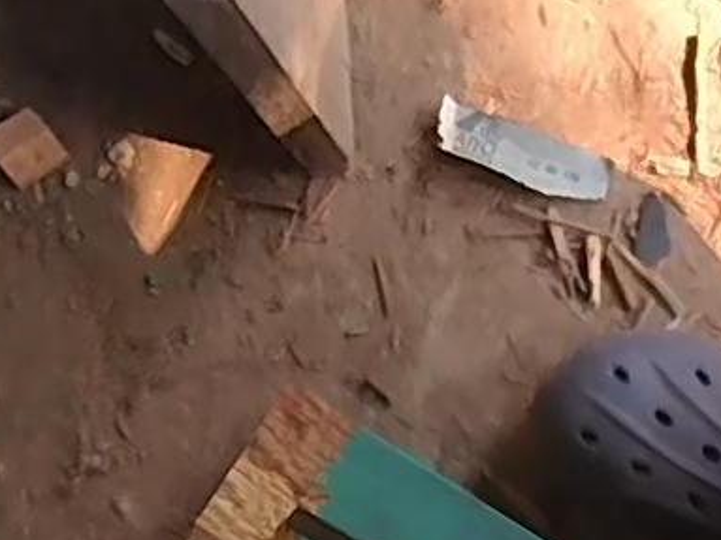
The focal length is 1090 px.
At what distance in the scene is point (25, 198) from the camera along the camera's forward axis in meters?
0.651

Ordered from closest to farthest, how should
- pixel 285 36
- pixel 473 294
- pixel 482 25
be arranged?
pixel 285 36 < pixel 473 294 < pixel 482 25

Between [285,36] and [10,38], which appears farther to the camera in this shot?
[10,38]

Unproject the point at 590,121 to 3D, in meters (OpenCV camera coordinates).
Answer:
(0.138, -0.089, 0.648)

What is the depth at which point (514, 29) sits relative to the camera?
26.46 inches

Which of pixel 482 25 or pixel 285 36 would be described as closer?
pixel 285 36

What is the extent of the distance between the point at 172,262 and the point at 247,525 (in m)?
0.171

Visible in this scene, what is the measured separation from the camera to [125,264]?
2.096 ft

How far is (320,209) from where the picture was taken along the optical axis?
0.646 meters

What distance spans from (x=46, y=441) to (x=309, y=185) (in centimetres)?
20.8

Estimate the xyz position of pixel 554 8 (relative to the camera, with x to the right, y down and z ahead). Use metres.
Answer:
(0.122, -0.165, 0.678)

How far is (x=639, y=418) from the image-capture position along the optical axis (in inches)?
20.87

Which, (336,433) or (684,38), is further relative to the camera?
(684,38)

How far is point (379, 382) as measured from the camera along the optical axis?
2.004ft

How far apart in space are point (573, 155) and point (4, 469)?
0.369 metres

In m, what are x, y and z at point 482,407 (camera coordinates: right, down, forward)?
(0.068, 0.076, 0.600)

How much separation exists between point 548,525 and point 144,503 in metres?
0.220

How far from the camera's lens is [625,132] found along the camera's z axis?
0.643 m

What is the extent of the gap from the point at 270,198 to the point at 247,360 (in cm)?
9.8

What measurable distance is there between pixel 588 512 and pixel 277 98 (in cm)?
26.8

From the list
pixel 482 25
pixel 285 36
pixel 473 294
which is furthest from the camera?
pixel 482 25

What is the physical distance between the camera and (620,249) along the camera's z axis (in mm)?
620

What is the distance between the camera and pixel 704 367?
1.810 feet
